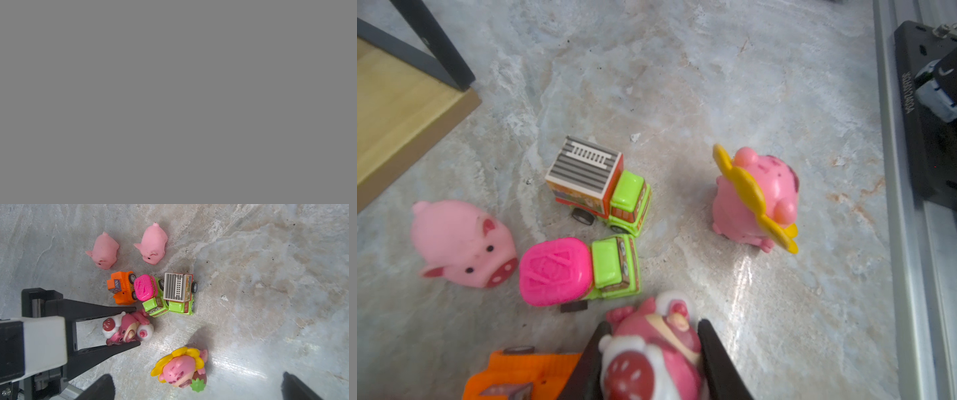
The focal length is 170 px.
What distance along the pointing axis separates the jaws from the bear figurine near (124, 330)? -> About 0.098 metres.
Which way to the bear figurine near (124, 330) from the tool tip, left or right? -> Left.
